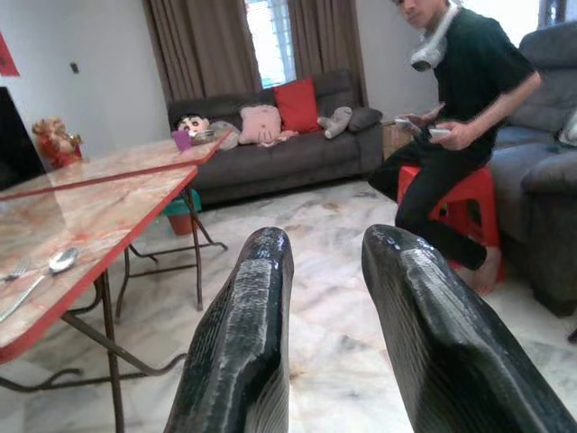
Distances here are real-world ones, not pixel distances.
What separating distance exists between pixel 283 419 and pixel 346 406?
112.8cm

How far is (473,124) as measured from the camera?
1176mm

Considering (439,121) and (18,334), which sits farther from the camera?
(439,121)

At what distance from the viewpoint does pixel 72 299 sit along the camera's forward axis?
48.5 cm

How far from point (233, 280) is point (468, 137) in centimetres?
127.5

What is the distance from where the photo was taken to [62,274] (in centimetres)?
53.2

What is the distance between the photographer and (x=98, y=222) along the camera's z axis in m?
0.762

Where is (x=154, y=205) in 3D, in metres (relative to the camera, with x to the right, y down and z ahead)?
(-0.306, -0.012, 0.814)

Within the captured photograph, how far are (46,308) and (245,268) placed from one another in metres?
0.485

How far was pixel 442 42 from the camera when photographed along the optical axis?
47.41 inches

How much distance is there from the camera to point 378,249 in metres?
0.088

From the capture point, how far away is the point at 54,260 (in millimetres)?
558

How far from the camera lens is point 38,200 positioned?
1.083m

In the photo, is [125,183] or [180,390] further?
[125,183]

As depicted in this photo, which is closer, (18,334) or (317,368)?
(18,334)

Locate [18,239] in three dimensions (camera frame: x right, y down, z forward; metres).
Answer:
(-0.571, 0.061, 0.753)
